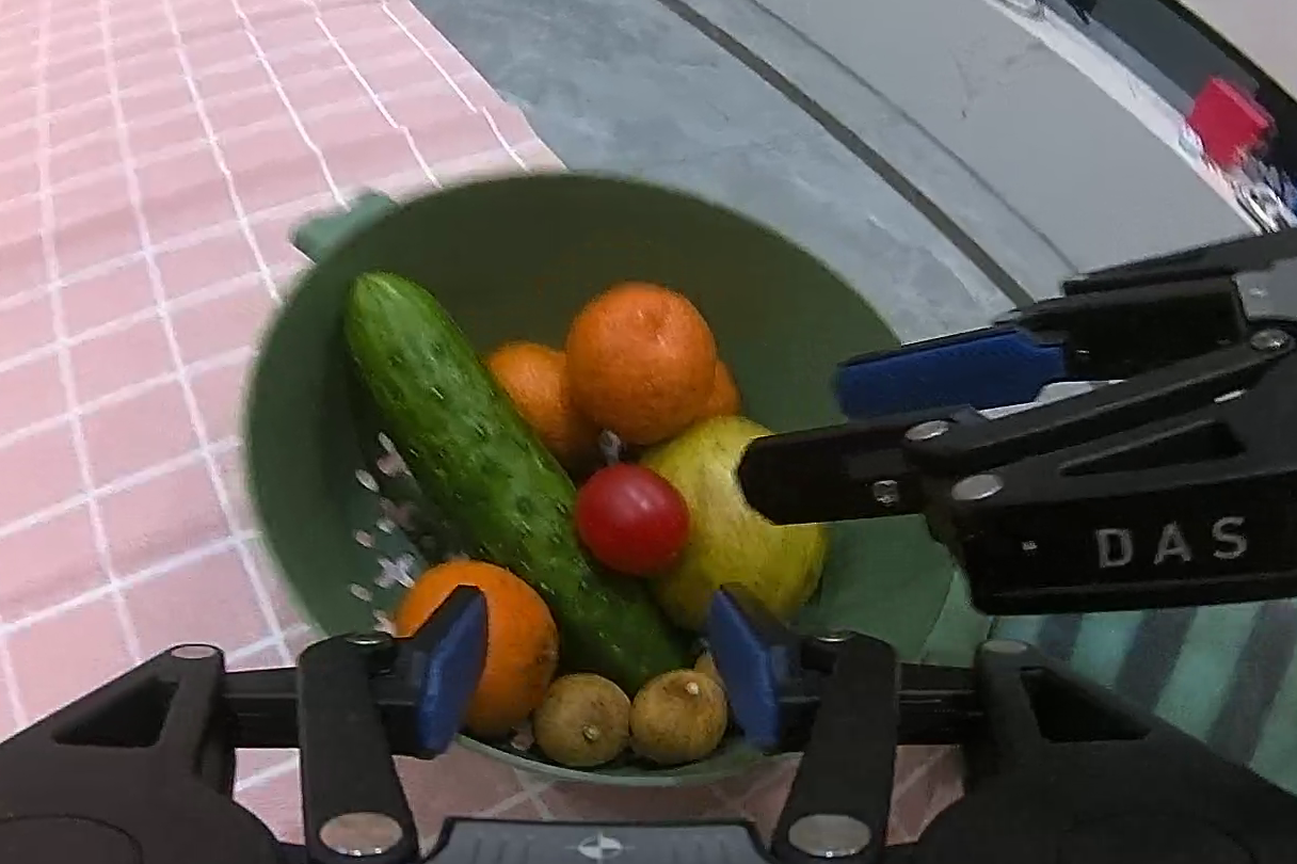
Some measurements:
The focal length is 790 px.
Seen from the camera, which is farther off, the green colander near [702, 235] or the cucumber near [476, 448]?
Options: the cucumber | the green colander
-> the green colander
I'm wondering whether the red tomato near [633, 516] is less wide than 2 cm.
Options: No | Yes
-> No
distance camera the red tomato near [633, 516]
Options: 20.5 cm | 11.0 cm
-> 20.5 cm
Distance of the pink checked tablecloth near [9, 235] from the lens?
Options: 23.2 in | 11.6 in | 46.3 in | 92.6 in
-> 11.6 in
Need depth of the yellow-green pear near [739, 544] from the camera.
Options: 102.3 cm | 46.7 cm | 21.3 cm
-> 21.3 cm
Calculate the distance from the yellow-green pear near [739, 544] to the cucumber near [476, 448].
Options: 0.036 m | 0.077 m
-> 0.077 m
